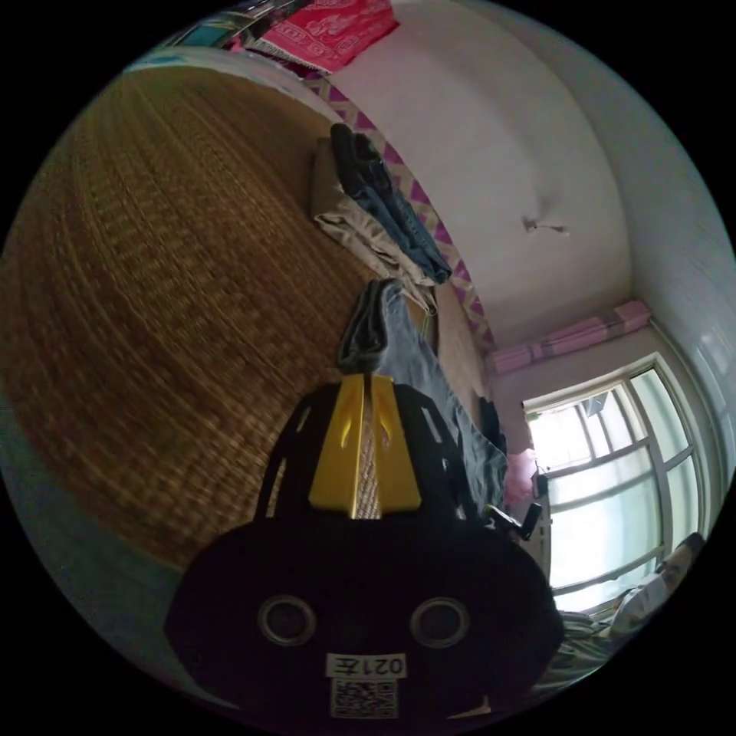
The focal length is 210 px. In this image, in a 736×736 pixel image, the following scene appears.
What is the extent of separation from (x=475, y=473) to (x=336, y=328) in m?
0.803

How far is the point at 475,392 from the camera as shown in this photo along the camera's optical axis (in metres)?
1.375

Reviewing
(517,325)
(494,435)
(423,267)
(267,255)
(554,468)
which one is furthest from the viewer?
(517,325)

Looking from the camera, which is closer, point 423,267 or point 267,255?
point 267,255

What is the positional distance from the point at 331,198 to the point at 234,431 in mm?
381

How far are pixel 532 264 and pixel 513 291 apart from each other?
0.462 m

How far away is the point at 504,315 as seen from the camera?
271.3 cm

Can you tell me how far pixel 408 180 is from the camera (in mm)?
1805

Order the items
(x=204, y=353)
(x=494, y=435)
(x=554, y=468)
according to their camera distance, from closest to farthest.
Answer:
(x=204, y=353) < (x=494, y=435) < (x=554, y=468)

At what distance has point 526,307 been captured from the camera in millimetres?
2529

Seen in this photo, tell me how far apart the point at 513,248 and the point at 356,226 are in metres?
2.786

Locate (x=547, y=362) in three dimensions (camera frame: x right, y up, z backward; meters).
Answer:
(2.465, 0.170, -2.481)

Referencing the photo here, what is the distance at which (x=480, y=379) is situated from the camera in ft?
6.130

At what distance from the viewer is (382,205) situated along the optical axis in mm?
404

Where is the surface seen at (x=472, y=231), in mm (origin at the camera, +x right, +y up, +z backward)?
(1188, 1687, -2089)

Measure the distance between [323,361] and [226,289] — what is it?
0.137 m

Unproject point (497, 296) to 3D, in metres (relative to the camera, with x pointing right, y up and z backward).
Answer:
(1.706, 1.059, -2.558)

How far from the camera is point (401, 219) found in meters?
0.454

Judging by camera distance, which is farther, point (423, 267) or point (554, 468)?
point (554, 468)

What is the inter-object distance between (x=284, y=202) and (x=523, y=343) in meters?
3.397

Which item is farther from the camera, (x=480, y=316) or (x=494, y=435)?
(x=480, y=316)

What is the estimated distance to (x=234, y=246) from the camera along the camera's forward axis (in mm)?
189

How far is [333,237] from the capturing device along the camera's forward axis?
0.354 m
